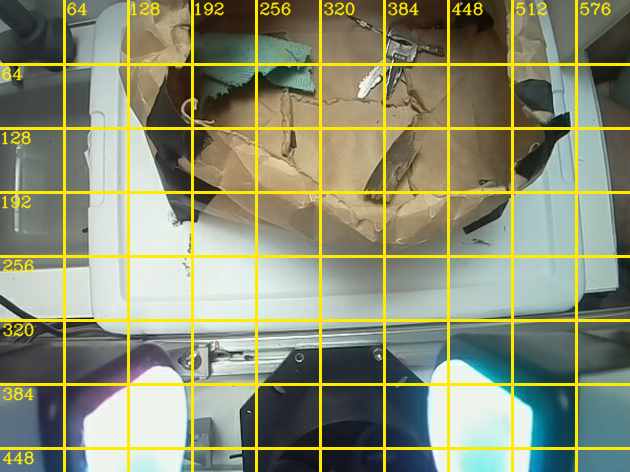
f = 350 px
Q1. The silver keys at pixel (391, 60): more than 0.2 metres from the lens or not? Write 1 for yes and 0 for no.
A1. 1

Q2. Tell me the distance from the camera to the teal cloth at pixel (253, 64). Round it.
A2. Approx. 0.26 metres

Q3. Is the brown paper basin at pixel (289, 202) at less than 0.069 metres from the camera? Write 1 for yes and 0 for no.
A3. 0

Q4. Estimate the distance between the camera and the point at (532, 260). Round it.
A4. Approx. 0.29 metres

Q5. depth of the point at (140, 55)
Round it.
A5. Approx. 0.19 metres

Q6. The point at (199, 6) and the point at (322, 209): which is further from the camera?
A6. The point at (199, 6)

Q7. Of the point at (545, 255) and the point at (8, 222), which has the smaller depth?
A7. The point at (545, 255)

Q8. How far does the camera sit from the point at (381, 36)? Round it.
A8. Approx. 0.30 metres

